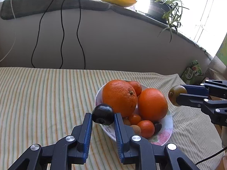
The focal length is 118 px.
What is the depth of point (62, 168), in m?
0.05
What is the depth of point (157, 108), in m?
0.20
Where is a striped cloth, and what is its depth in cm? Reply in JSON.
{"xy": [19, 104], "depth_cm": 19.2}
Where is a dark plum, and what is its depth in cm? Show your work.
Location: (103, 116)
Edge pixels: (92, 111), (114, 117)
Apparent size = sqrt((114 - 92)^2 + (117 - 111)^2) = 23 px
Real size ≈ 2.2 cm
Depth = focal length * real size / apparent size = 118 * 2.2 / 23 = 11.3 cm
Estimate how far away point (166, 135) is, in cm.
19.0
